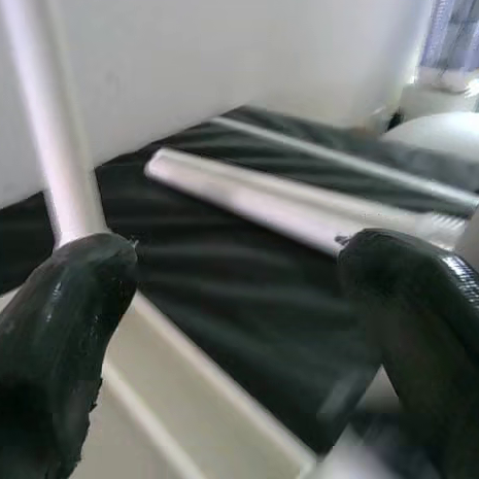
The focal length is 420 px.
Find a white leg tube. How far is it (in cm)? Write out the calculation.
Location: (39, 59)
Opposite edges: (27, 115), (74, 104)
Apparent span = √((74 − 27)² + (115 − 104)²) = 48 px
True span ≈ 2.8 cm
Distance = focal length × true span / apparent span = 420 × 2.8 / 48 = 24.5 cm
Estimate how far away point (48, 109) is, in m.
0.242
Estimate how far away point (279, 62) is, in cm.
80.6
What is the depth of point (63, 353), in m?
0.062
